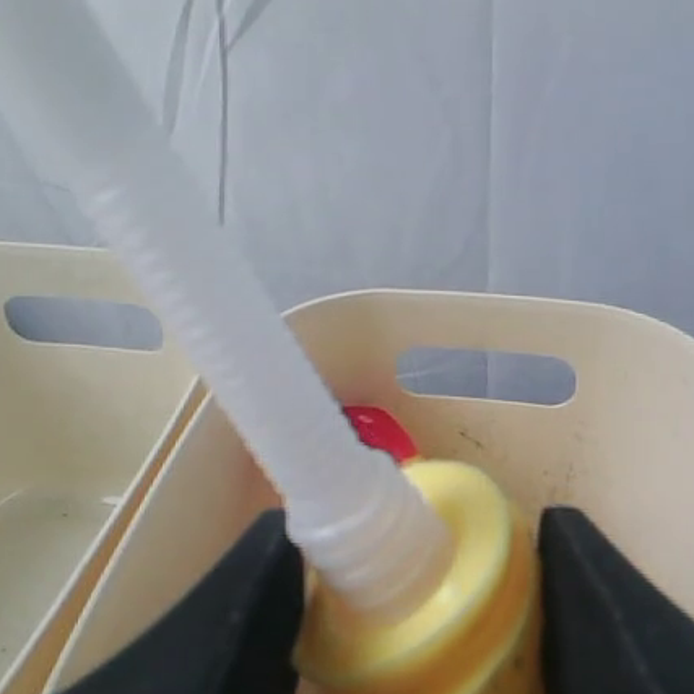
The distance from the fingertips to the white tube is two centimetres.
